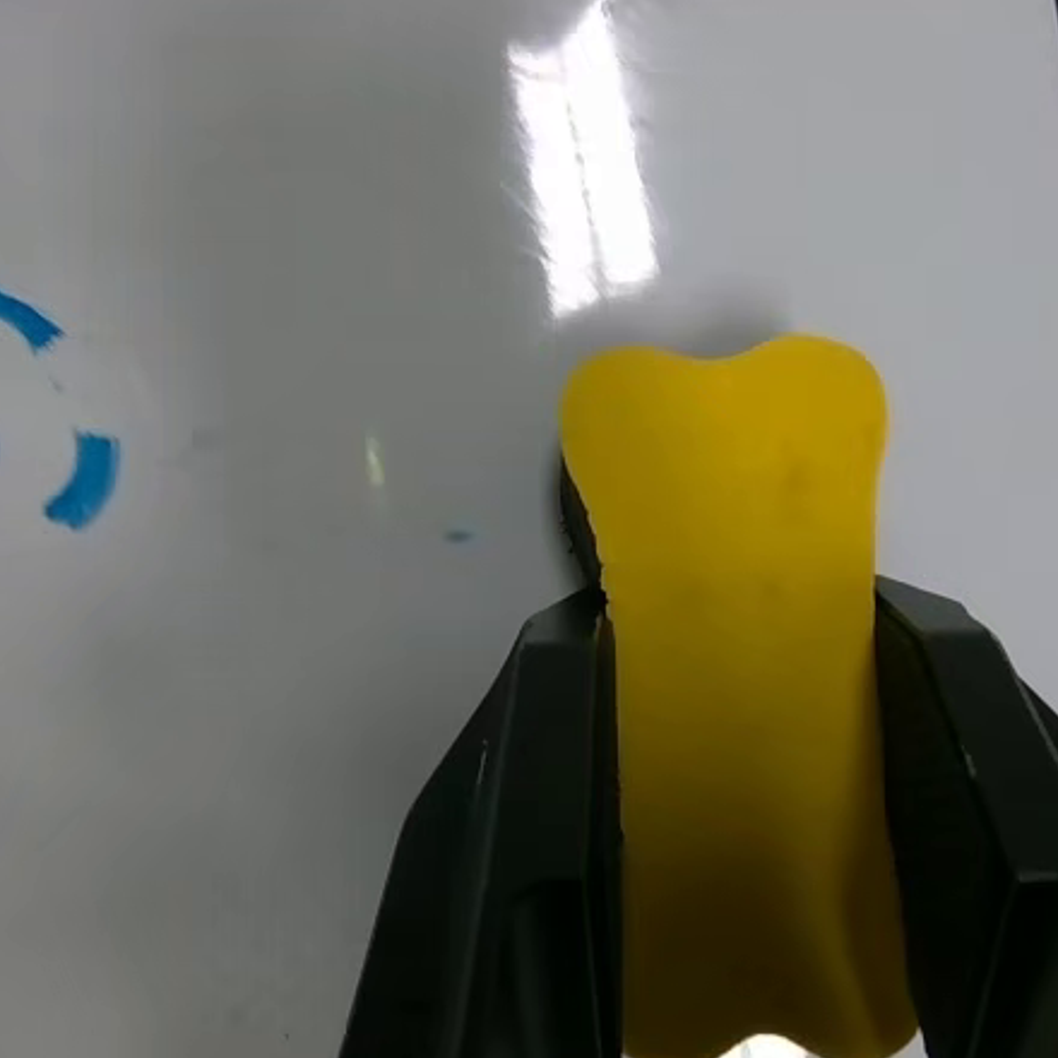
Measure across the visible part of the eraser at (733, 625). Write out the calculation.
Real size ≈ 6.1 cm
Edge pixels: (720, 358), (755, 1035)
Apparent size = √((755 - 720)² + (1035 - 358)²) = 678 px
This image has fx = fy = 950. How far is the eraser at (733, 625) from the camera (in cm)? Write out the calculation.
Distance = focal length × real size / apparent size = 950 × 6.1 / 678 = 8.5 cm
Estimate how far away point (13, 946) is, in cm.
9.4
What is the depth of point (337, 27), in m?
0.10
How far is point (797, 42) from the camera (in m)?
0.10
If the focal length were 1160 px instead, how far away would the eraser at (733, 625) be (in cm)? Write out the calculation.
Distance = focal length × real size / apparent size = 1160 × 6.1 / 678 = 10.4 cm
